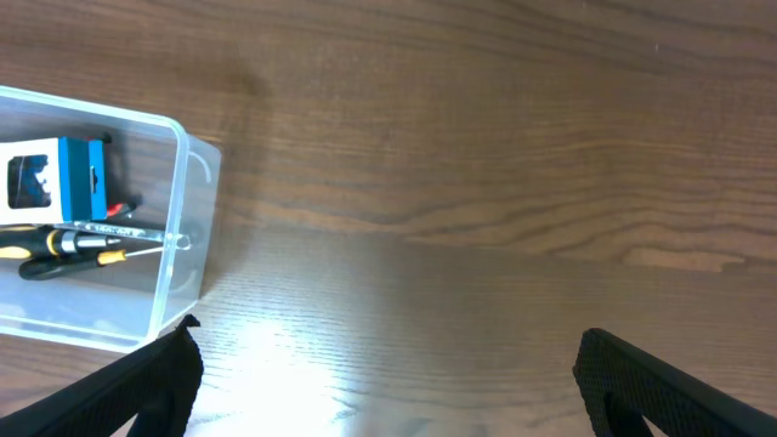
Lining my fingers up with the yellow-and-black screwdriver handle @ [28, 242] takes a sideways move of thirty-four centimetres to the left.
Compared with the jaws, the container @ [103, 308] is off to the left.
